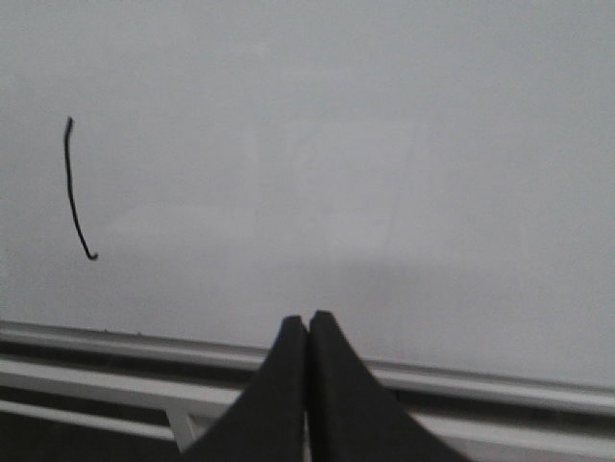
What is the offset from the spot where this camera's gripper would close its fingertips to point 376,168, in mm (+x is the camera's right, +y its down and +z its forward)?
(33, -59, 128)

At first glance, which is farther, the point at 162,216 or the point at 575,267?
the point at 162,216

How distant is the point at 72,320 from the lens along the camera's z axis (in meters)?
0.362

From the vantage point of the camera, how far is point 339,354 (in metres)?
0.091

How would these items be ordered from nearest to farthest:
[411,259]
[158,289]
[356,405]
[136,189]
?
[356,405], [411,259], [136,189], [158,289]

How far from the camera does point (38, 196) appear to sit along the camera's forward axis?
0.316 meters

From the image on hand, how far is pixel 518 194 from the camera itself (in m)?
0.234

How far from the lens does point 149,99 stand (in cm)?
26.4

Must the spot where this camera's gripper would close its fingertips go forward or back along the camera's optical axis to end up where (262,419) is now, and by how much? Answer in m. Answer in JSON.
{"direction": "back", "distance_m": 0.046}

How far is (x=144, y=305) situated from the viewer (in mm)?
335

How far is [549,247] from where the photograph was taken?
24.1 centimetres

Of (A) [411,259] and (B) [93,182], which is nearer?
(A) [411,259]

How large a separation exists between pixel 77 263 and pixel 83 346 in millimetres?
76

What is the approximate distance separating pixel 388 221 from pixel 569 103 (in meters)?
0.100

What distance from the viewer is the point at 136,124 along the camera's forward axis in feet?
0.893

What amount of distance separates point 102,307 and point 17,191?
9.8 centimetres

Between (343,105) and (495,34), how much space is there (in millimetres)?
74

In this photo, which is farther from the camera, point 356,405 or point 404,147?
point 404,147

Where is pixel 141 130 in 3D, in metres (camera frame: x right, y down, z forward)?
(-0.098, -0.052, 0.273)

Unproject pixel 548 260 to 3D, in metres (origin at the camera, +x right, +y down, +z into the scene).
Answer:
(0.122, 0.020, 0.244)

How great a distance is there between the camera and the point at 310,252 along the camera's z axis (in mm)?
278

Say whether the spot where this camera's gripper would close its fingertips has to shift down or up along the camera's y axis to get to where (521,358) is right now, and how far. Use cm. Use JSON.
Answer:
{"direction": "down", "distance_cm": 4.7}

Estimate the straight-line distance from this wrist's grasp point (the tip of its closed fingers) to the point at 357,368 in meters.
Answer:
0.032

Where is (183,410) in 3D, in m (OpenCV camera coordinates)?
(-0.100, 0.148, 0.370)

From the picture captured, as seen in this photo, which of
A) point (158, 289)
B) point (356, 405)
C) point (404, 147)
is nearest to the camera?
point (356, 405)

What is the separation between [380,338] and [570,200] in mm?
132

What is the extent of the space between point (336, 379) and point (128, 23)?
234 millimetres
